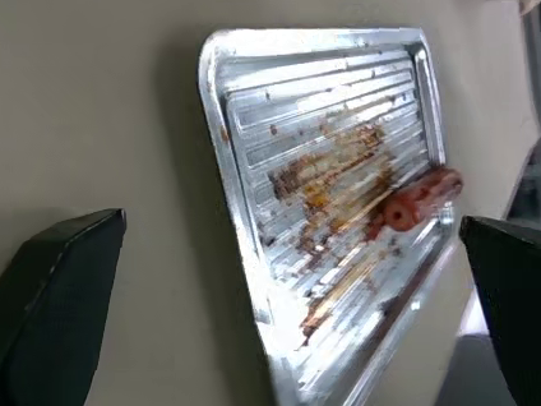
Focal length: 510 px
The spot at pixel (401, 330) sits 254 mm from the camera.
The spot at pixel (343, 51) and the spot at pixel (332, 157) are 51 mm apart.
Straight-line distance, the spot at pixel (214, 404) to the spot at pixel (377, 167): 153 mm.
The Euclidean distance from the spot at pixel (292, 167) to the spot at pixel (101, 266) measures 115 mm.
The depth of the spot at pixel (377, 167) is 256 mm.
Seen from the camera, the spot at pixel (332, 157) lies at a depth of 219 mm.
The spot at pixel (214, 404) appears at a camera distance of 141 mm.
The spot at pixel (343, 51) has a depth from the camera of 229 mm.
